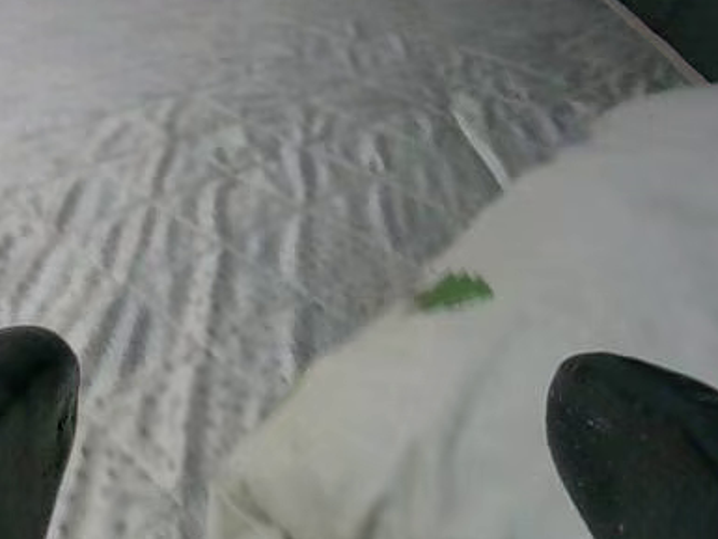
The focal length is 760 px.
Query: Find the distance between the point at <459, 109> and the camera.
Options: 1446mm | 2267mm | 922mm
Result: 922mm
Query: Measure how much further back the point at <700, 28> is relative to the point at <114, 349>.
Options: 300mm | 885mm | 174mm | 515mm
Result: 515mm
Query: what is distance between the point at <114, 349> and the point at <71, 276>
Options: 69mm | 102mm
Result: 102mm
